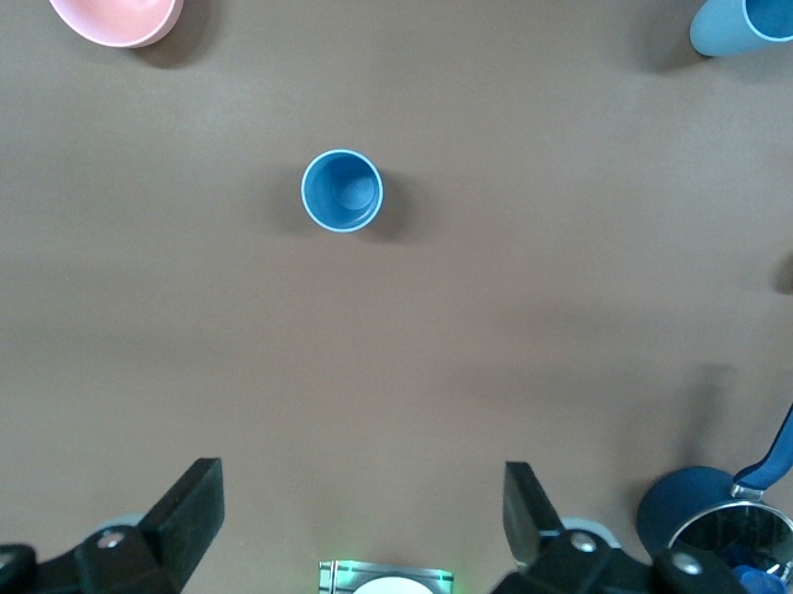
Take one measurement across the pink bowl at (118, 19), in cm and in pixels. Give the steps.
Actual size ≈ 10.3 cm
Edge pixels: (67, 24), (175, 24)
Size in pixels = 175 - 67 = 108 px
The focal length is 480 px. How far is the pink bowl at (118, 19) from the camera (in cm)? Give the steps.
Depth = focal length · actual size / size in pixels = 480 · 10.3 / 108 = 45.8 cm
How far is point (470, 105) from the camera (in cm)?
53.9
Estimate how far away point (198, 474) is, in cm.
13.5
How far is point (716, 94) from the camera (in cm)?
53.2
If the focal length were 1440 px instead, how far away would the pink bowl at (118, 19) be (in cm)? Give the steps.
Depth = focal length · actual size / size in pixels = 1440 · 10.3 / 108 = 137.3 cm
